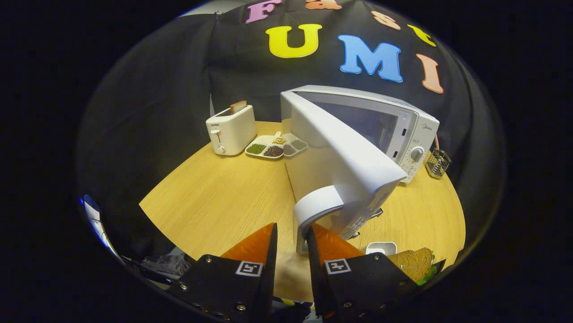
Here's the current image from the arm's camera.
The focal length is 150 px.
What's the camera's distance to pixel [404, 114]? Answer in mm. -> 243 mm.
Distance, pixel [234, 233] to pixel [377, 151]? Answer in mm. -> 301 mm.
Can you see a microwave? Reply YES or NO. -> YES.
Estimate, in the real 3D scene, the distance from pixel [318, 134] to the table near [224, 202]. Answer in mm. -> 311 mm.
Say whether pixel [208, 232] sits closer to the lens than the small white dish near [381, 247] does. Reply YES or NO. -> NO.
